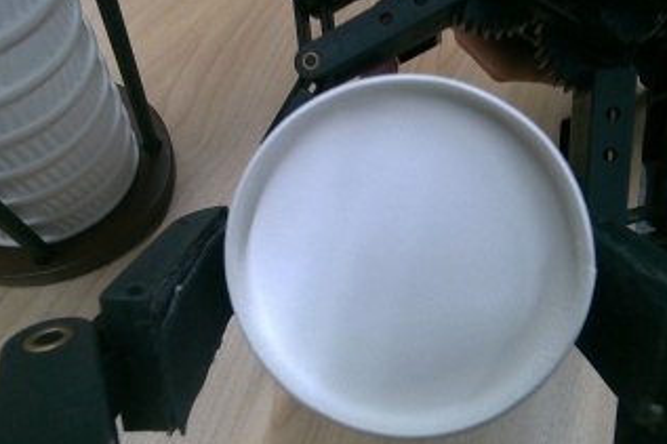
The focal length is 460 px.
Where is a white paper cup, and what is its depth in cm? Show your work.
Position in the image: (411, 251)
Edge pixels: (279, 126), (537, 383)
Size in the image = √((537 − 279)² + (383 − 126)²) = 364 px
Physical size ≈ 6.1 cm
Depth = focal length × physical size / size in the image = 460 × 6.1 / 364 = 7.7 cm
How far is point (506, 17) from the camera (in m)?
0.115
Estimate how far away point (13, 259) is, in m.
0.179
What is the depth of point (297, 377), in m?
0.078
